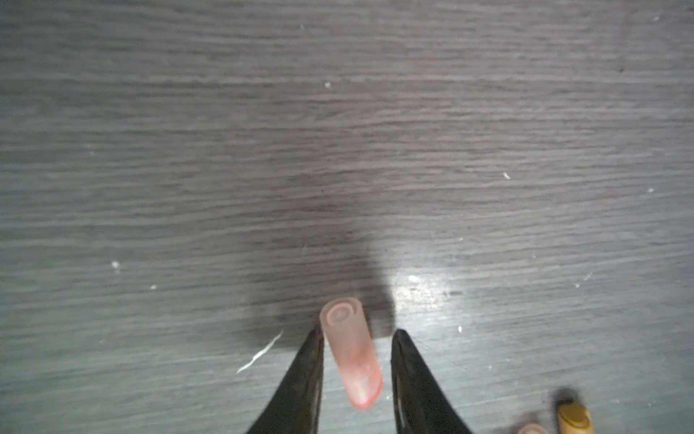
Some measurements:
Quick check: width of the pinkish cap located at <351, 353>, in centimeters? 1.5 centimeters
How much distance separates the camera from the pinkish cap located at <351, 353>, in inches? 3.3 inches
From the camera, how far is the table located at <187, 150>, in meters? 0.073 meters
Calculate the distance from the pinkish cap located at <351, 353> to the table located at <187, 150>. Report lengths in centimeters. 8.1 centimeters
